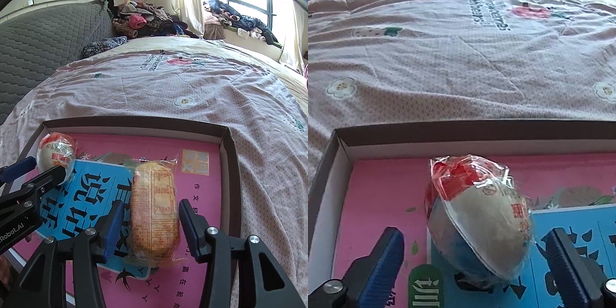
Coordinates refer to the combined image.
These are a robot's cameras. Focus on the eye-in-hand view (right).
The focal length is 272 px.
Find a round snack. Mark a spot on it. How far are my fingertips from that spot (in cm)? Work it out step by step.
Where the fingertips would meet: pixel (477, 232), depth ≈ 13.1 cm
Round snack: pixel (482, 216), depth ≈ 11.8 cm
Forward = object depth − fingertip depth = 11.8 − 13.1 = -1.3 cm
Right of the fingertips ≈ 0.2 cm
Down from the fingertips ≈ -1.1 cm
Total distance = √(forward² + right² + down²) = √((-1.3)² + 0.2² + (-1.1)²) = 1.7 cm
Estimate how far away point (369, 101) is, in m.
0.23
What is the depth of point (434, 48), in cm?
29.7
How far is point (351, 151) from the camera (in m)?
0.18
